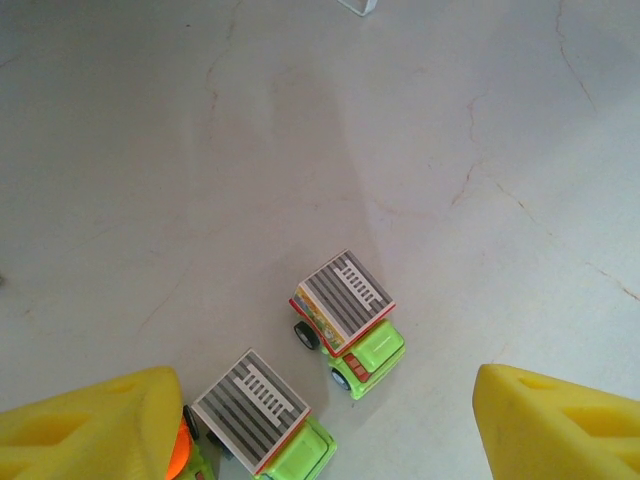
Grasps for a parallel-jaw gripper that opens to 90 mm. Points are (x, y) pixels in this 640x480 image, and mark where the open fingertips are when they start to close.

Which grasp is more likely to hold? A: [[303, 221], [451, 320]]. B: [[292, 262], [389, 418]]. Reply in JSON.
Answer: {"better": "B", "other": "slips"}

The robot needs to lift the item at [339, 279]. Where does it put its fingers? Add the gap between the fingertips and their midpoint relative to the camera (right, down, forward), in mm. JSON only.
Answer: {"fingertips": [[283, 252], [408, 427]], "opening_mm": 89, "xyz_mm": [9, 40, 167]}

